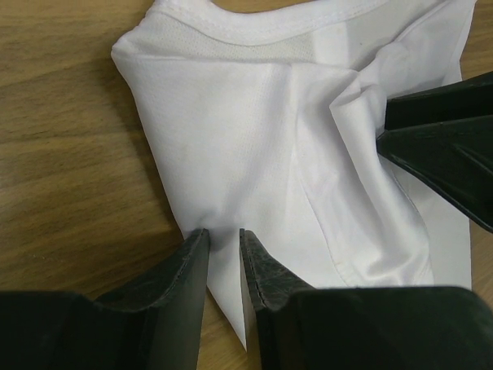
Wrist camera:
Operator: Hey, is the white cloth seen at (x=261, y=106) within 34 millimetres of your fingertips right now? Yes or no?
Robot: No.
